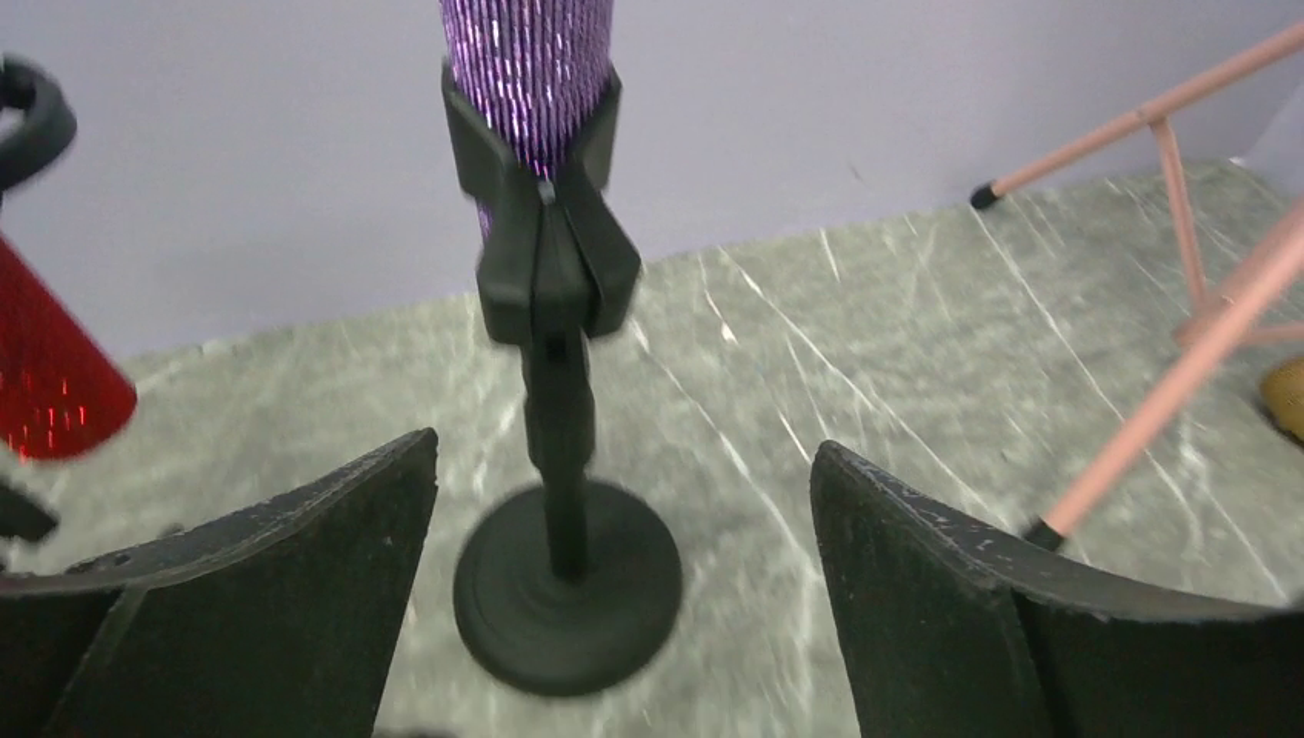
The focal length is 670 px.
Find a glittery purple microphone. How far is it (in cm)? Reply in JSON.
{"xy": [528, 62], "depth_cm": 15.5}
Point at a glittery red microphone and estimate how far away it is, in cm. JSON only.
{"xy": [46, 369], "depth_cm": 20.2}
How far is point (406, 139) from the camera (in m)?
0.38
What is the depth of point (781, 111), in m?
0.46
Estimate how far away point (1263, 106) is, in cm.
64.5
